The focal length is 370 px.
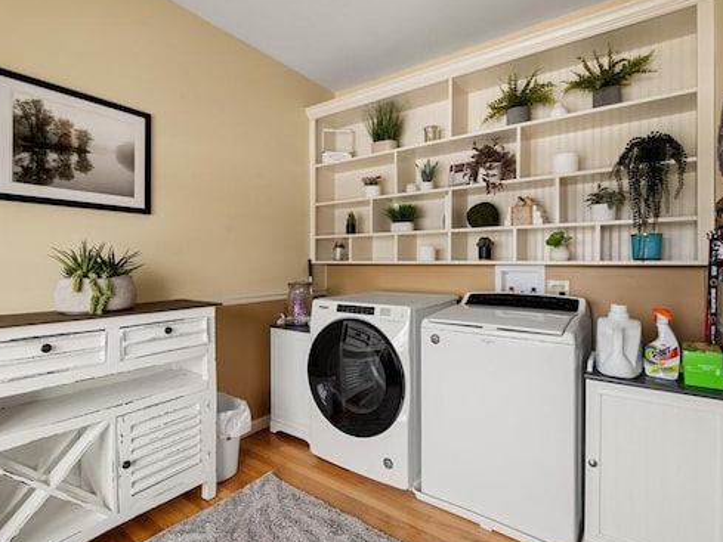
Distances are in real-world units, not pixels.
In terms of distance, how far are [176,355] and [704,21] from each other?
9.24 ft

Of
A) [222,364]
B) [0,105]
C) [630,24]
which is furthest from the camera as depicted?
[222,364]

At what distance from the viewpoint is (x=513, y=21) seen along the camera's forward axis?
2.18 metres

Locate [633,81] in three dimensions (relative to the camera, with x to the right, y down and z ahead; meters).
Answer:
(1.46, -1.02, 1.99)

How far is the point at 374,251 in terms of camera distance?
289cm

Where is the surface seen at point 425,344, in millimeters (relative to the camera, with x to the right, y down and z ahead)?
(308, 358, 1824)

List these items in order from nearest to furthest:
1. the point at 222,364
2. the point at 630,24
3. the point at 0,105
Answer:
the point at 0,105 → the point at 630,24 → the point at 222,364

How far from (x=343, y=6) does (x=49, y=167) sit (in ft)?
5.53

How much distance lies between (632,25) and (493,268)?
1382 mm

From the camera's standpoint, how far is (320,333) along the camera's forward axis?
214 cm

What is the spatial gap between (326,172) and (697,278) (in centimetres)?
239

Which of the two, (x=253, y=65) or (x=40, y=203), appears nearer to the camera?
(x=40, y=203)

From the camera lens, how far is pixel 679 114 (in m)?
1.87

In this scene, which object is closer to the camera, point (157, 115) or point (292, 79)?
point (157, 115)

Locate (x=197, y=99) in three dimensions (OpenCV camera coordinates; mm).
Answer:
(-978, -1022, 2150)

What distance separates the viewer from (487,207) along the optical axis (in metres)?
2.27

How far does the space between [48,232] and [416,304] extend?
1.74 m

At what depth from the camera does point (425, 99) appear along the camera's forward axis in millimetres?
2558

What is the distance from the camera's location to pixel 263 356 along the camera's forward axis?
2.61 metres

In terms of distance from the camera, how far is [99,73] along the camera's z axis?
1.74m

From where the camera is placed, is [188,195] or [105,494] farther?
[188,195]

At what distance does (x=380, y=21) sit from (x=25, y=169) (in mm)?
1955

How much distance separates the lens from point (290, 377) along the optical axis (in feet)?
7.94
